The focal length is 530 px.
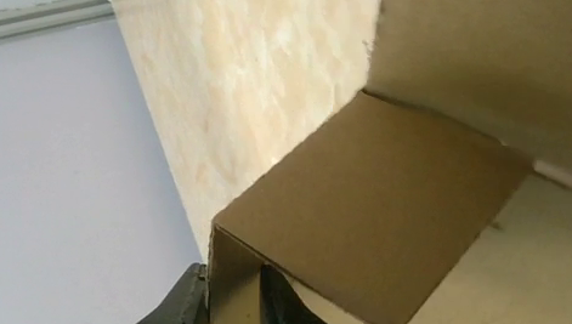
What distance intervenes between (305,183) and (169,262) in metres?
0.60

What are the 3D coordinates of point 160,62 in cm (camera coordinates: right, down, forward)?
(-13.7, -10.7, 57.0)

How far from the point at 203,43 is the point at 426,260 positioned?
32.5cm

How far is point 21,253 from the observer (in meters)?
0.64

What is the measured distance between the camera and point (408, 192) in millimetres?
132

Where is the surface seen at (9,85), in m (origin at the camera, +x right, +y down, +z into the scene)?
(-0.390, -0.108, 0.713)

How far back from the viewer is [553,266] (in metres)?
0.16

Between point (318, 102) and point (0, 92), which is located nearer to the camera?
point (318, 102)

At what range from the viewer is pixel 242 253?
131 millimetres

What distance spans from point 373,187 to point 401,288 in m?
0.03

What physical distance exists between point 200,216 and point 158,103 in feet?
0.51

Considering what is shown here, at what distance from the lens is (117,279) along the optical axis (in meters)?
0.67

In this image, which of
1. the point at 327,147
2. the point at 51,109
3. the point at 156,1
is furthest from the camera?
the point at 51,109

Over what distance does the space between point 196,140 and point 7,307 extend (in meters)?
0.35

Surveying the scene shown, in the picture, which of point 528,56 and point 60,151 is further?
point 60,151

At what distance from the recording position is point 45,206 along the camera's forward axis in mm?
672

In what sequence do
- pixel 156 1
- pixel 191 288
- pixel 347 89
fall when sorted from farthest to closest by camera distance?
pixel 156 1
pixel 347 89
pixel 191 288

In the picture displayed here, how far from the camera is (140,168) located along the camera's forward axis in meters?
0.72

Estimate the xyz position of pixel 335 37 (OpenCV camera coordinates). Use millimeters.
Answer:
(21, -53, 234)

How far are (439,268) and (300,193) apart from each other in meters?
0.04

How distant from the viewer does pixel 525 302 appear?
175 millimetres

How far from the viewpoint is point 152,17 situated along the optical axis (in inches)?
21.33

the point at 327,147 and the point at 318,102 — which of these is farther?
the point at 318,102
